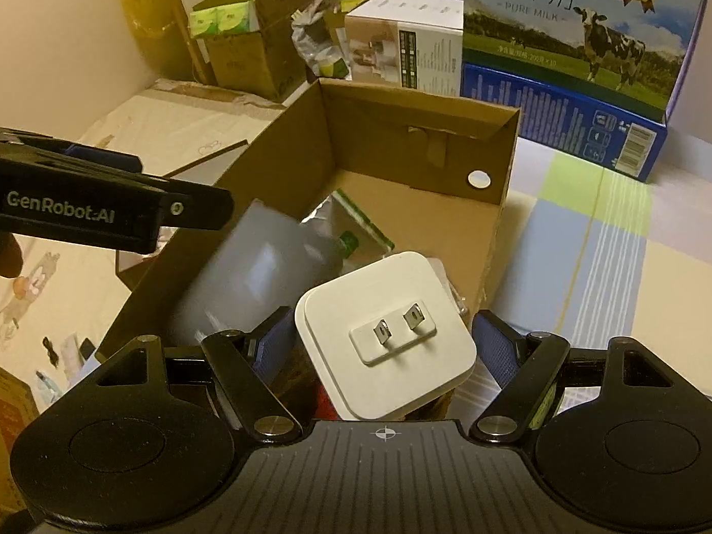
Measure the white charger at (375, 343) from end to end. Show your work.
Real size ≈ 5.3 cm
Edge pixels: (316, 371), (457, 307)
Apparent size = √((457 - 316)² + (371 - 307)²) = 155 px
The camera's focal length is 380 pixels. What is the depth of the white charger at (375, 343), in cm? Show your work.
Distance = focal length · real size / apparent size = 380 · 5.3 / 155 = 13.0 cm
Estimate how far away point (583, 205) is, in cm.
40.6
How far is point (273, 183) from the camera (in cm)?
35.1
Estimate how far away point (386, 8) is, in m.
0.499
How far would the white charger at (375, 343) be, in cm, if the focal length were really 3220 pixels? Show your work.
Distance = focal length · real size / apparent size = 3220 · 5.3 / 155 = 110.1 cm
